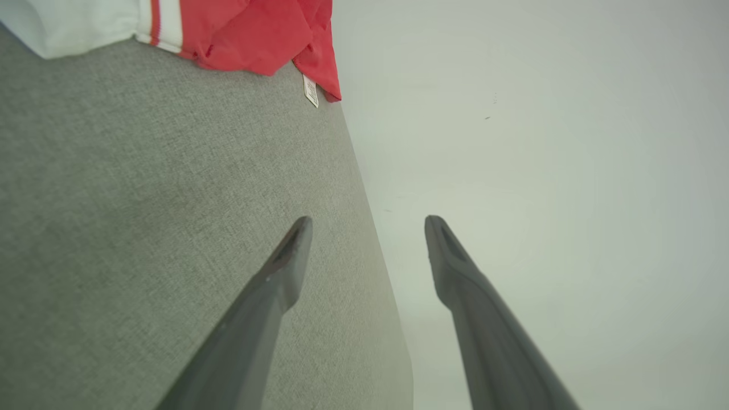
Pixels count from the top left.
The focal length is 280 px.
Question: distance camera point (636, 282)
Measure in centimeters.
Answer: 71.1 centimeters

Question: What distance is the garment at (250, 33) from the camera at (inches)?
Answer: 7.1 inches

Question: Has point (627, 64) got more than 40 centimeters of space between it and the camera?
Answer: yes

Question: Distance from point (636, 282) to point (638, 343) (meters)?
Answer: 0.283 meters

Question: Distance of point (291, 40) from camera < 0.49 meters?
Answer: yes

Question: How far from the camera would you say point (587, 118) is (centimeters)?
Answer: 54.0 centimeters

